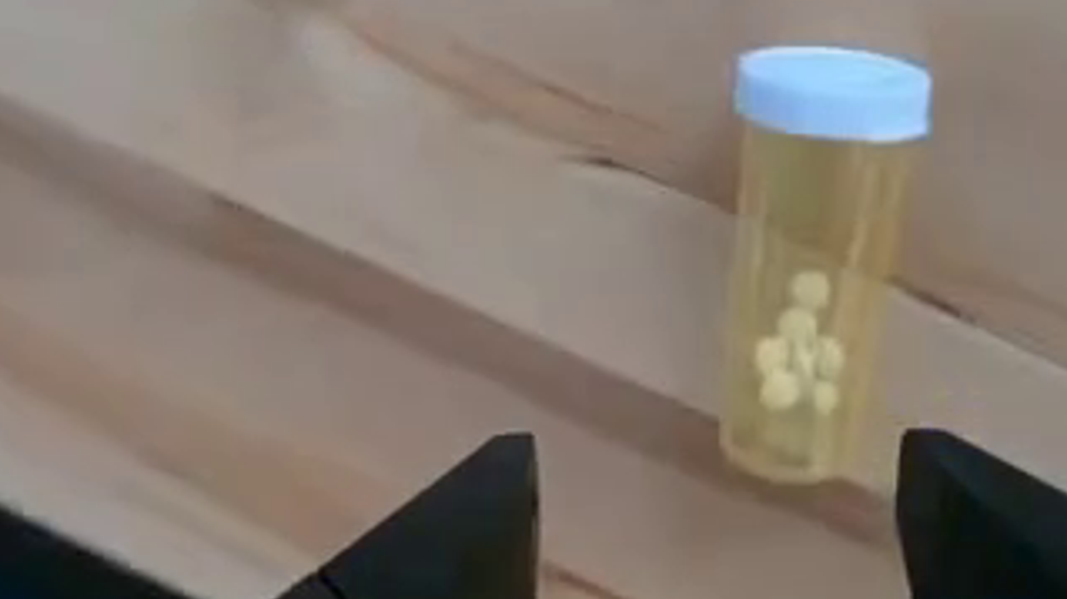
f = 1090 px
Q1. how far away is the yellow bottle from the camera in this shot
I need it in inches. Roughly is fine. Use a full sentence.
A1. The camera's distance to the yellow bottle comes out to 6 inches.

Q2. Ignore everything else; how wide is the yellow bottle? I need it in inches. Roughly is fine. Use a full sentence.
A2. The real-world width of the yellow bottle is close to 1 inch.

